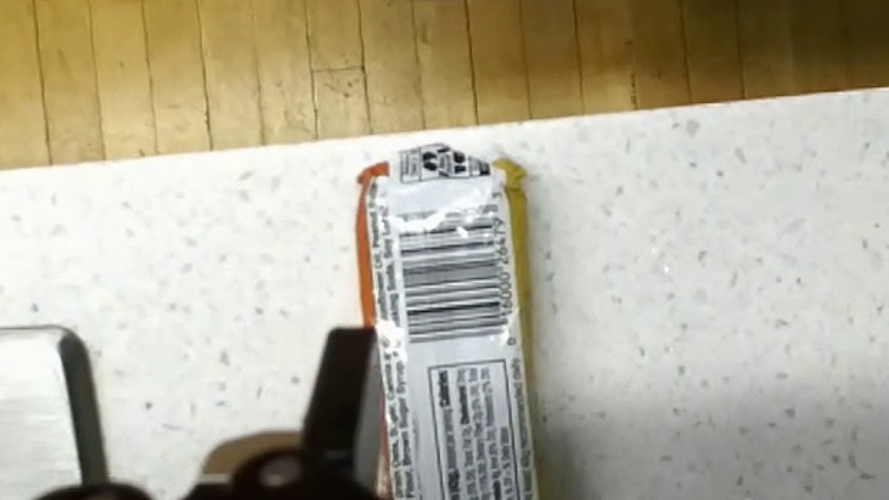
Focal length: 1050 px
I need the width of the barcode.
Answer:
2.6 centimetres
